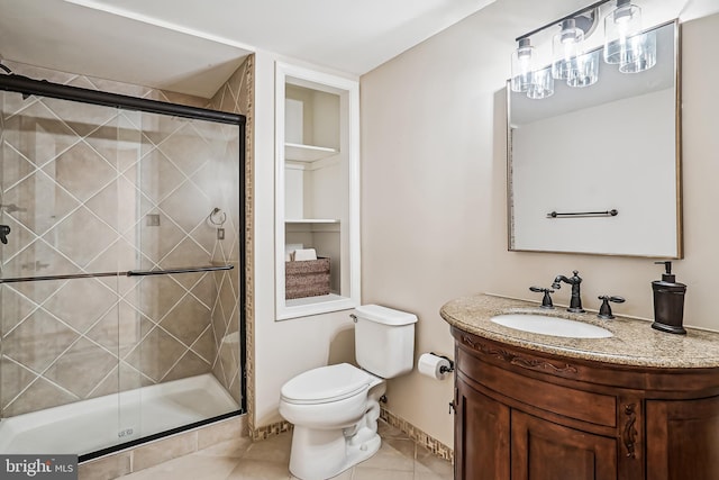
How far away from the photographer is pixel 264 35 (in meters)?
2.06

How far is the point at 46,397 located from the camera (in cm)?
225

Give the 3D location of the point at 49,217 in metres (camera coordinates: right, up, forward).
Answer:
(-1.85, 0.13, 2.20)

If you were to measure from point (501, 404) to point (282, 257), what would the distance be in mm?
1546

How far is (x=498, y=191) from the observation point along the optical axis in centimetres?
178

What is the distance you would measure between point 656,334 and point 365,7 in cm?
180

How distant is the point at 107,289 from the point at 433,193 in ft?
6.96

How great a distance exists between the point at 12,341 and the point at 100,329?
1.36 feet

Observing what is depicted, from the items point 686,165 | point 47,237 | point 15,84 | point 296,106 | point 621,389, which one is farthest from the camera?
point 296,106

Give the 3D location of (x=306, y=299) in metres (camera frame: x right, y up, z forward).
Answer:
(-0.38, -0.42, 2.60)

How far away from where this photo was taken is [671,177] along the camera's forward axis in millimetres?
1230

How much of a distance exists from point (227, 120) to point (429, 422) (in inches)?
85.8

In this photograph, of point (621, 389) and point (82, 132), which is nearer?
point (621, 389)

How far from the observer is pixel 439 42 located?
2037 mm

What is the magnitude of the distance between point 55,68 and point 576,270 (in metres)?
3.24

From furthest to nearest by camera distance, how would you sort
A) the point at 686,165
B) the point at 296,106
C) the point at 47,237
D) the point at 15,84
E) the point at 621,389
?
the point at 296,106 → the point at 47,237 → the point at 15,84 → the point at 686,165 → the point at 621,389

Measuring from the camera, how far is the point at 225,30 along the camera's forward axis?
2.01m

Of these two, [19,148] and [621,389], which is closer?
[621,389]

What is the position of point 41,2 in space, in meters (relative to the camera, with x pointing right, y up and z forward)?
(-1.46, 1.09, 1.69)

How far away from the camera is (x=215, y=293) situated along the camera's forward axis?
2.47 metres

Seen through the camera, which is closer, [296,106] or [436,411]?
[436,411]

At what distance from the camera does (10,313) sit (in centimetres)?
208

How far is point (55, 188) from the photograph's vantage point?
2268mm
